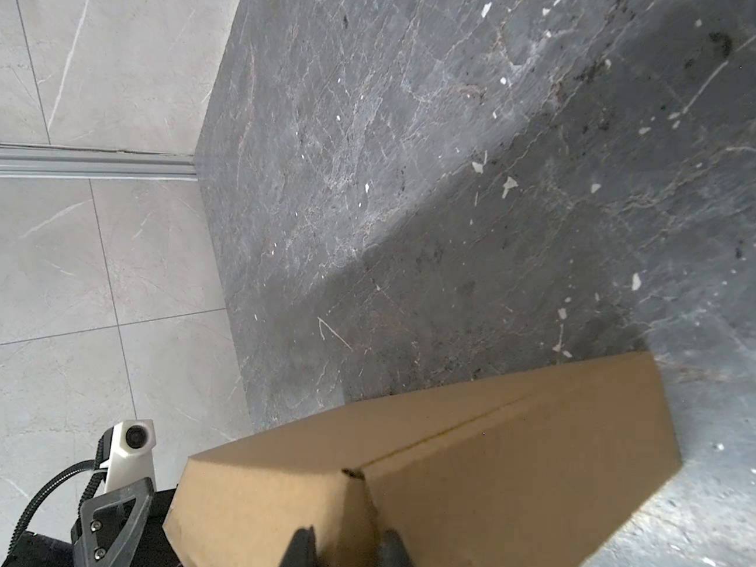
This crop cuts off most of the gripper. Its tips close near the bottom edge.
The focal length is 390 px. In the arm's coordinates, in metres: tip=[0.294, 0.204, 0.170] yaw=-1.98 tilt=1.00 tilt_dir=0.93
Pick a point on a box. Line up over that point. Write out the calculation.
Box: pixel (511, 488)
Where the gripper would land: (638, 382)
Gap right in the picture: about 0.010 m, ignoring height (the point only appears left of the landing spot because of the viewpoint)
Gap up in the picture: about 0.000 m
Picture right, in the arm's axes = (cos(yaw), sin(yaw)) = (cos(-1.98), sin(-1.98)) = (-0.398, -0.917)
Picture up, in the arm's axes = (-sin(yaw), cos(yaw)) = (0.917, -0.398)
Move = gap right * picture right + gap up * picture up = 0.010 * (-0.398, -0.917) + 0.000 * (0.917, -0.398) = (-0.004, -0.009) m
Target = tip + move = (0.294, 0.204) + (-0.004, -0.009) = (0.290, 0.195) m
Length of the move = sqrt((-0.004)^2 + (-0.009)^2) = 0.010 m
Lined up before the move (within 0.02 m)? 0.010 < 0.02, so yes
